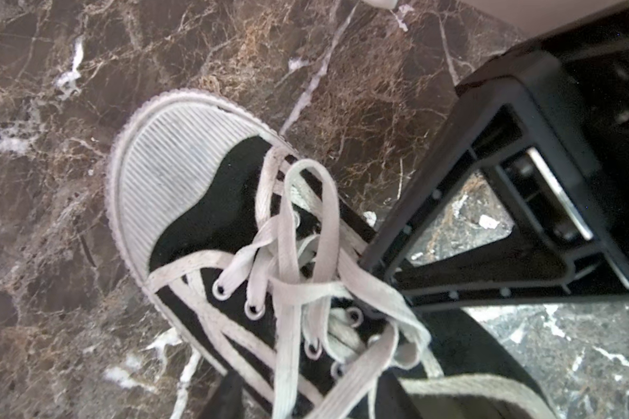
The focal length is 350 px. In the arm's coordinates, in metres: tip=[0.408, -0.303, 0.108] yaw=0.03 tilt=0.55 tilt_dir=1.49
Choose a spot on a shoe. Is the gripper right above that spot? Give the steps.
Shoe: pixel (242, 241)
Going straight down, the gripper lands at: (297, 347)
Offset right in the picture ≈ -0.023 m
Offset up in the picture ≈ 0.036 m
Picture right, in the arm's axes = (cos(yaw), sin(yaw)) = (cos(0.03), sin(0.03)) = (1.000, 0.030)
Picture up, in the arm's axes = (-sin(yaw), cos(yaw)) = (-0.030, 1.000)
Move = offset right × picture right + offset up × picture up = -0.023 × (1.000, 0.030) + 0.036 × (-0.030, 1.000) = (-0.024, 0.035) m
New position = tip + move = (0.408, -0.303) + (-0.024, 0.035) = (0.384, -0.268) m
Length of the move = √((-0.024)² + 0.035²) = 0.042 m
Lined up (within 0.02 m)? 0.042 ≥ 0.02, so no
